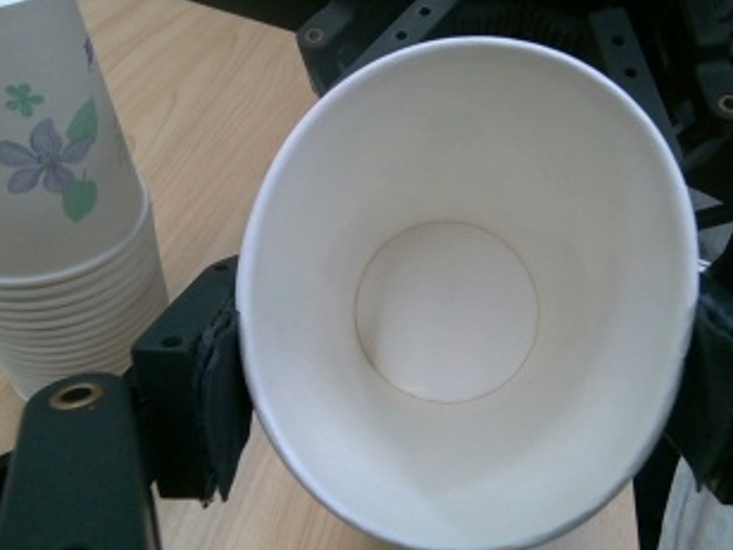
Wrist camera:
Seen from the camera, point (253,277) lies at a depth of three inches.
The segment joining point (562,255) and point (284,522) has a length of seven inches.
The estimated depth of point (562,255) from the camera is four inches.
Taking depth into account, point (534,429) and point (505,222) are two inches apart.
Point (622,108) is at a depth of three inches.
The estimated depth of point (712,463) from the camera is three inches.
